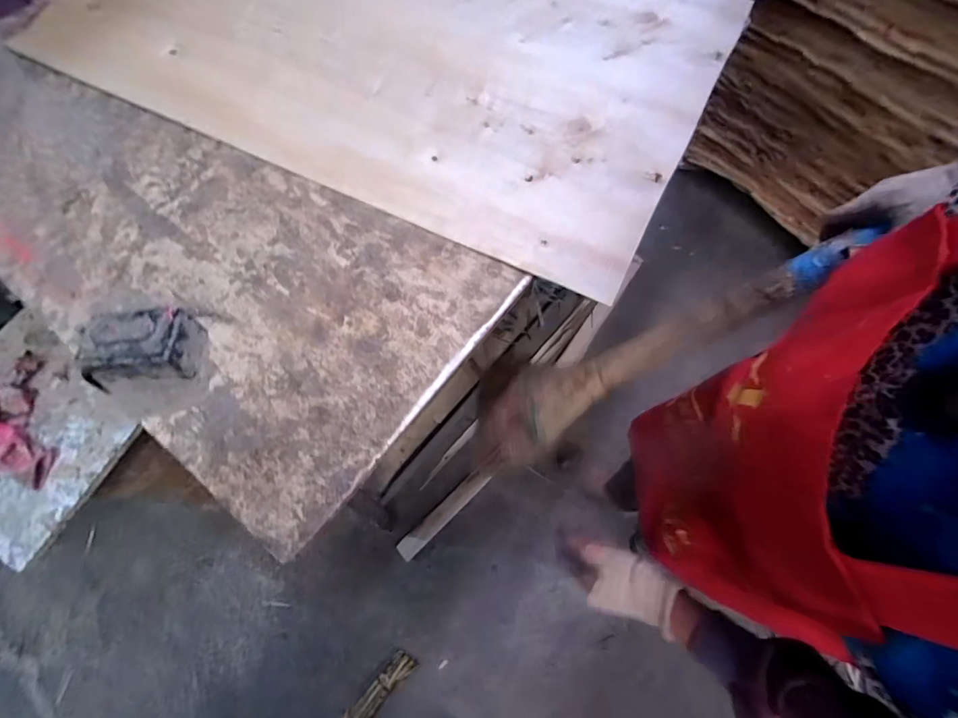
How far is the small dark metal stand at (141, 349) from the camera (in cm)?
52.5
